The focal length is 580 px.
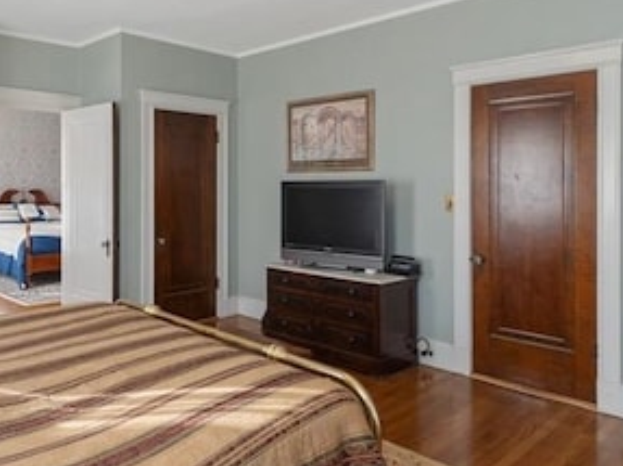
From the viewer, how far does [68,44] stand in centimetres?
486

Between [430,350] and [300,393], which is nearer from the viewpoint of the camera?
[300,393]

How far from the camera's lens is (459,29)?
13.5 feet

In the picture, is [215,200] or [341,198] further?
[215,200]

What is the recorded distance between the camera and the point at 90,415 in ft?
5.01

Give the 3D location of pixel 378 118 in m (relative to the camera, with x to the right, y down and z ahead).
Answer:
(0.50, -0.92, 4.64)

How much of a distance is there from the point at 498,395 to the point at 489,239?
1004 millimetres

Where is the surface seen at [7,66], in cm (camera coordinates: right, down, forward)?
(-254, -140, 447)

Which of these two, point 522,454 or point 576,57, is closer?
point 522,454

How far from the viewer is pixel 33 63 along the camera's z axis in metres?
4.63

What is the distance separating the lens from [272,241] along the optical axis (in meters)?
5.46

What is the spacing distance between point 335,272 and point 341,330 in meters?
0.45

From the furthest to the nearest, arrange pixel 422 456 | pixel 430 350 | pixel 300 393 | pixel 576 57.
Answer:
pixel 430 350
pixel 576 57
pixel 422 456
pixel 300 393

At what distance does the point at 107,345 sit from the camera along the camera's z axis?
2.16 m

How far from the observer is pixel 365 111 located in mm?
4697

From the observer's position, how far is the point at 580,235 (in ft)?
12.2

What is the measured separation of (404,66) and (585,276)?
193cm

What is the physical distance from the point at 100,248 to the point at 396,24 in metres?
2.94

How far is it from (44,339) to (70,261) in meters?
2.93

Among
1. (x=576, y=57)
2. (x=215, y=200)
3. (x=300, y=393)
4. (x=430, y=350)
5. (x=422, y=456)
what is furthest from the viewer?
(x=215, y=200)

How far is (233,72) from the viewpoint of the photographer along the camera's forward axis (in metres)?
5.61

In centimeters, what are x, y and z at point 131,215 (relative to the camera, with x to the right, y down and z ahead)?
(-156, -15, 478)

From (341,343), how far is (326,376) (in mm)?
2381
